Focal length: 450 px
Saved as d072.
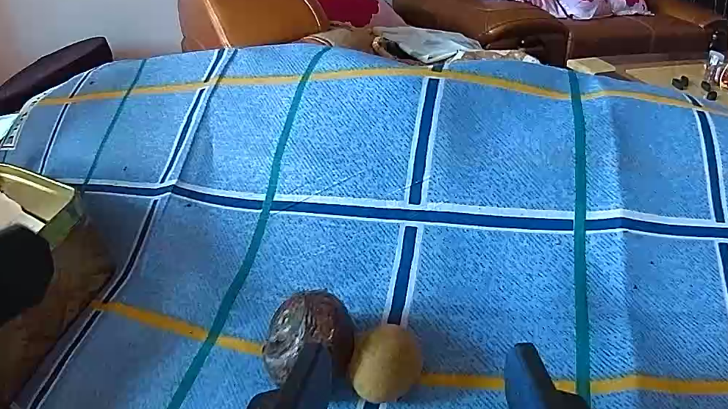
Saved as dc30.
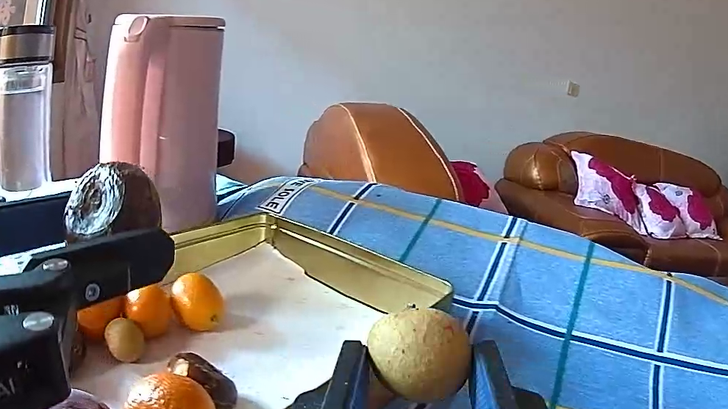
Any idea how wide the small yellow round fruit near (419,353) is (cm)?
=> 2.6 cm
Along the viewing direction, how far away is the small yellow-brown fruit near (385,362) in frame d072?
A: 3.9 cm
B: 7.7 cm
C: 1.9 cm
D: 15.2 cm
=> D
